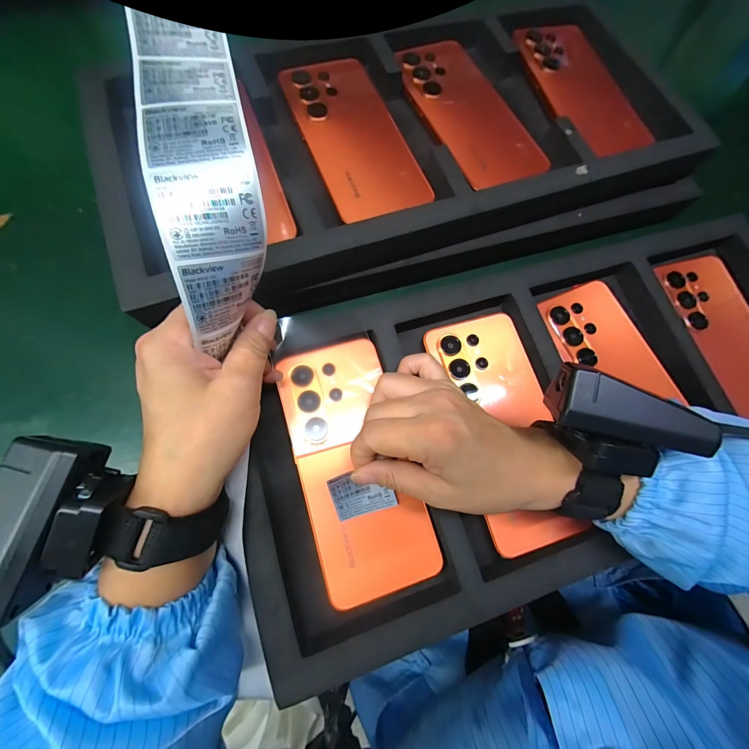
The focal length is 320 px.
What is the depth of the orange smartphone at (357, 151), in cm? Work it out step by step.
Edge pixels: (321, 63), (391, 213)
True span parallel to the image plane ~ 13.4 cm
Span in pixels = sqrt((391 - 321)**2 + (213 - 63)**2) = 166 px
Depth = focal length * true span / span in pixels = 320 * 13.4 / 166 = 25.8 cm
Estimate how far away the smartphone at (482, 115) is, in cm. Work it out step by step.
Edge pixels: (422, 46), (515, 180)
True span parallel to the image plane ~ 14.2 cm
Span in pixels = sqrt((515 - 422)**2 + (180 - 46)**2) = 163 px
Depth = focal length * true span / span in pixels = 320 * 14.2 / 163 = 27.9 cm
